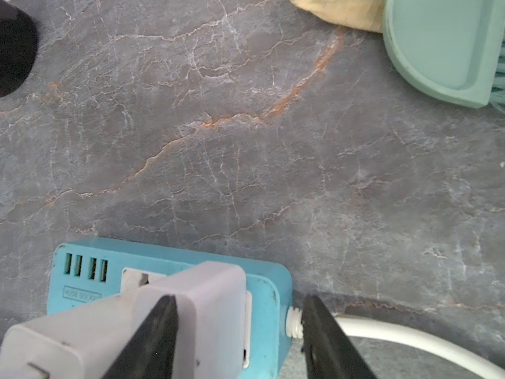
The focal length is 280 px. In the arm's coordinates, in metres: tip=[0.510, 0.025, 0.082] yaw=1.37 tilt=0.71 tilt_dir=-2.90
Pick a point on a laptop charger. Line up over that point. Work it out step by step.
Laptop charger: pixel (207, 292)
Going straight down, the gripper lands at: (266, 286)
Error right in the picture ≈ -0.009 m
Error up in the picture ≈ 0.008 m (measured in the arm's xy plane; from this camera angle, the point appears below the landing spot)
Picture right, in the arm's axes = (cos(yaw), sin(yaw)) = (cos(1.37), sin(1.37)) = (0.199, 0.980)
Picture up, in the arm's axes = (-sin(yaw), cos(yaw)) = (-0.980, 0.199)
Move = error right × picture right + error up × picture up = -0.009 × (0.199, 0.980) + 0.008 × (-0.980, 0.199) = (-0.010, -0.007) m
Goal = tip + move = (0.510, 0.025) + (-0.010, -0.007) = (0.500, 0.018) m
Distance to move = √((-0.010)² + (-0.007)²) = 0.012 m
Lined up before the move (within 0.02 m)? 0.012 < 0.02, so yes
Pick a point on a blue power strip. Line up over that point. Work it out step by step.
Blue power strip: pixel (164, 255)
Going straight down, the gripper lands at: (266, 286)
Error right in the picture ≈ -0.066 m
Error up in the picture ≈ 0.008 m
Picture right, in the arm's axes = (cos(yaw), sin(yaw)) = (cos(1.37), sin(1.37)) = (0.199, 0.980)
Picture up, in the arm's axes = (-sin(yaw), cos(yaw)) = (-0.980, 0.199)
Move = error right × picture right + error up × picture up = -0.066 × (0.199, 0.980) + 0.008 × (-0.980, 0.199) = (-0.021, -0.063) m
Goal = tip + move = (0.510, 0.025) + (-0.021, -0.063) = (0.489, -0.038) m
Distance to move = √((-0.021)² + (-0.063)²) = 0.066 m
Lined up before the move (within 0.02 m)? 0.066 ≥ 0.02, so no
